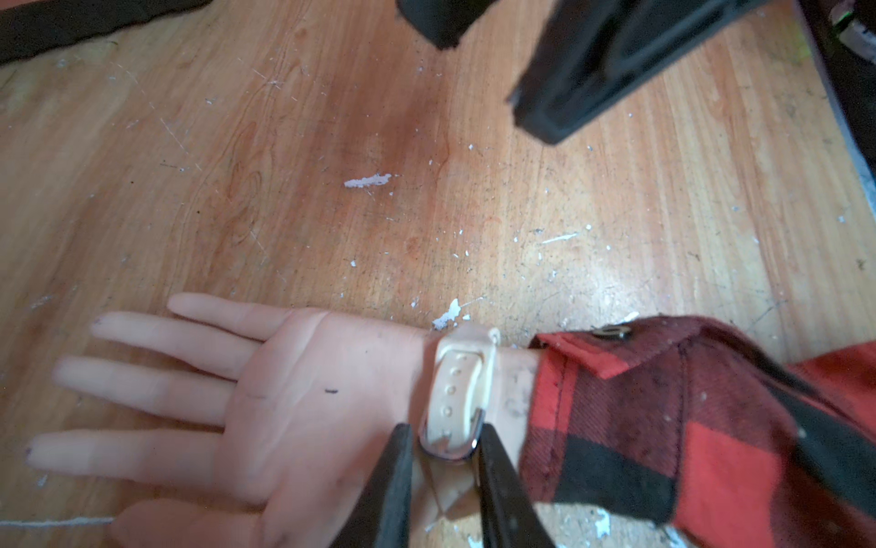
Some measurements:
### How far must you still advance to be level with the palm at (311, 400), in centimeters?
2.0 centimeters

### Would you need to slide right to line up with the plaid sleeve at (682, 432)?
yes

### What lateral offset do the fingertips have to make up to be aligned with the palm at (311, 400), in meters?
left: 0.050 meters

